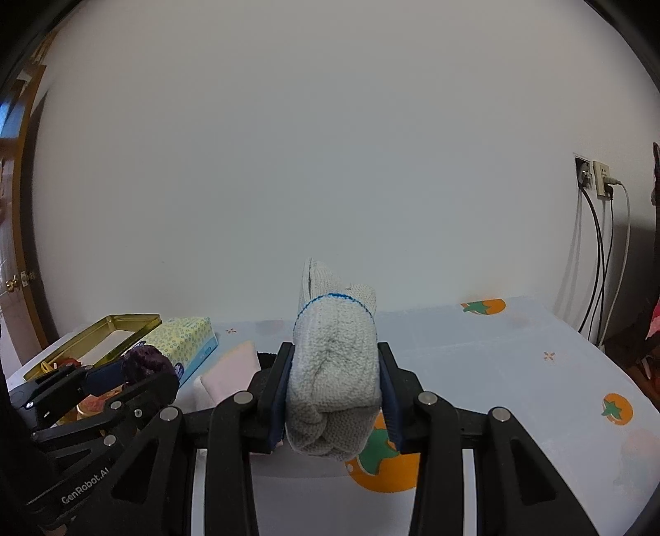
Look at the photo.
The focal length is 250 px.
(1) What distance separates the spot at pixel <474, 96> from the camera in metres?
Solution: The depth at the spot at pixel <474, 96> is 0.295 m.
(2) How long would a straight line from the spot at pixel <241, 293> to the spot at pixel <474, 96> be in metres?
Solution: A straight line from the spot at pixel <241, 293> to the spot at pixel <474, 96> would be 0.549 m long.
(3) What's the camera's distance to the spot at pixel <424, 81> in metres?
Solution: In camera coordinates, the spot at pixel <424, 81> has a depth of 0.296 m.
(4) closest to cam between the spot at pixel <433, 262> and the spot at pixel <434, 405>?
Solution: Depth-wise, of the spot at pixel <433, 262> and the spot at pixel <434, 405>, the nearer is the spot at pixel <434, 405>.
(5) What's the depth of the spot at pixel <241, 293> in this frame in metres?
Solution: The spot at pixel <241, 293> lies at roughly 0.437 m from the camera.
(6) How far into the scene is the spot at pixel <177, 274>, counting from the camera in metres?
Solution: The spot at pixel <177, 274> lies at roughly 0.435 m from the camera.
(7) Is the spot at pixel <162, 253> out past 0.8 m from the camera?
Solution: No
